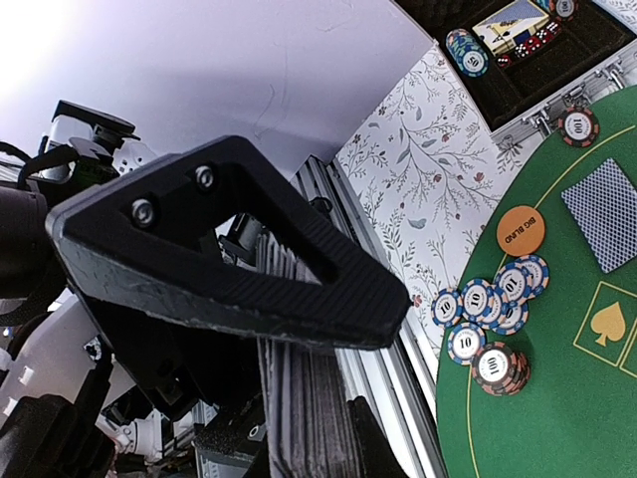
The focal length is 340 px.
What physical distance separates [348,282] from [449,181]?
1.101 feet

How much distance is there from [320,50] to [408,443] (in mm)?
562

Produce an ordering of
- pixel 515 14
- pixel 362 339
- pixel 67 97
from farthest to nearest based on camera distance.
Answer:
pixel 67 97 → pixel 515 14 → pixel 362 339

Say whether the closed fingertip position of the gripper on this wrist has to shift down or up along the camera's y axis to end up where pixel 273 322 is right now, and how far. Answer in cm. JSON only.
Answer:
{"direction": "up", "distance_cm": 3.7}

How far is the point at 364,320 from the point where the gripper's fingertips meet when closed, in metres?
0.049

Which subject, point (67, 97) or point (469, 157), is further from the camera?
point (67, 97)

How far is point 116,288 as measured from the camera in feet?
0.219

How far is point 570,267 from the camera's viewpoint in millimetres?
228

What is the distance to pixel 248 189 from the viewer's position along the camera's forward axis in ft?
0.306

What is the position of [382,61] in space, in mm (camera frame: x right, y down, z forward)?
(107, -305, 527)

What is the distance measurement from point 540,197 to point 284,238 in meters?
0.280

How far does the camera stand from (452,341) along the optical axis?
0.964 feet

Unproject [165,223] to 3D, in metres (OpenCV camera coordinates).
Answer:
(-0.039, -0.004, 0.080)

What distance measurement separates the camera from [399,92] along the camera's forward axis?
0.490m

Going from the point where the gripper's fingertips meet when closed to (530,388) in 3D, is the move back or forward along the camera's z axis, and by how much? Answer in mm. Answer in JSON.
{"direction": "forward", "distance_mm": 127}

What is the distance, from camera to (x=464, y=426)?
0.829 ft

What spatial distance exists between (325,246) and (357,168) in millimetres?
450

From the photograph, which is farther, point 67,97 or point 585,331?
point 67,97

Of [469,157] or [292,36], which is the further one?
[292,36]

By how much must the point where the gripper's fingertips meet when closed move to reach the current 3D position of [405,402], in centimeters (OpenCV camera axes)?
(8.5, 11.6, 21.8)

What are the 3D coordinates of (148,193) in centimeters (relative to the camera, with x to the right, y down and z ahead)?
(-4.3, -1.1, 7.7)

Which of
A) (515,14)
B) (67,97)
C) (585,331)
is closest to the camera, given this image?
(585,331)

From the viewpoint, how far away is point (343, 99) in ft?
1.867

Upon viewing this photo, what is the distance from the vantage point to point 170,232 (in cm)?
8.2

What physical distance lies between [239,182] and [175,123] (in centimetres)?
52.8

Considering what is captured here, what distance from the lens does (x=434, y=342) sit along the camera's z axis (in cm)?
31.4
